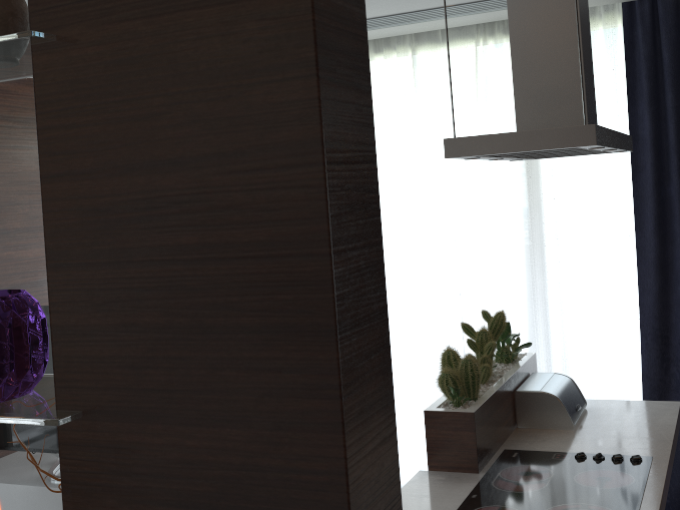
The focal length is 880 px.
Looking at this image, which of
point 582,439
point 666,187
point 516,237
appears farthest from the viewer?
point 516,237

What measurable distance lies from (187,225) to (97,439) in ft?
0.68

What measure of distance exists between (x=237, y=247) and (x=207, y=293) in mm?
46

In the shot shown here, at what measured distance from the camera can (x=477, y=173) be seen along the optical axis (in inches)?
187

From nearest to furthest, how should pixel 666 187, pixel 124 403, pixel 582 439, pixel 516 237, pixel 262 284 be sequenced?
pixel 262 284, pixel 124 403, pixel 582 439, pixel 666 187, pixel 516 237

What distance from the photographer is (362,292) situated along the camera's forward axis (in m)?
0.71

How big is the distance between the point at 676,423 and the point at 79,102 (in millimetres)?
3151

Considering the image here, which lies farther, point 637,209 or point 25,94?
point 25,94

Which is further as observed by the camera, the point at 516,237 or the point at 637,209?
the point at 516,237

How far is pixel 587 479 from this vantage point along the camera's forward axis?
9.36ft

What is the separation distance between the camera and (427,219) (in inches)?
191

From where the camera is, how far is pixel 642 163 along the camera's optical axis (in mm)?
4302

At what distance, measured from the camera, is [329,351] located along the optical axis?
0.67 m

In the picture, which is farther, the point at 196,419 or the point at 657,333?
the point at 657,333

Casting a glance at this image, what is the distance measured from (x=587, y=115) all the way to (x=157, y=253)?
2549 mm

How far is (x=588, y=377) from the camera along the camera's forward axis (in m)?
4.54

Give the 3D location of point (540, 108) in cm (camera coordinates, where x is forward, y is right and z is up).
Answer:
(308, 70, 51)

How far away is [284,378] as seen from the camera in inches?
27.1

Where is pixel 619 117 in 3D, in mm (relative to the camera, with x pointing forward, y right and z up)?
(4333, 1380, 678)

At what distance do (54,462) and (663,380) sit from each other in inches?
119

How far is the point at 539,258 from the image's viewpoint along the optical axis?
15.1ft

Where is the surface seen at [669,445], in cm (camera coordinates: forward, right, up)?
(315, 115, -66)

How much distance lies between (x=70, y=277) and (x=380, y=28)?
3.87m
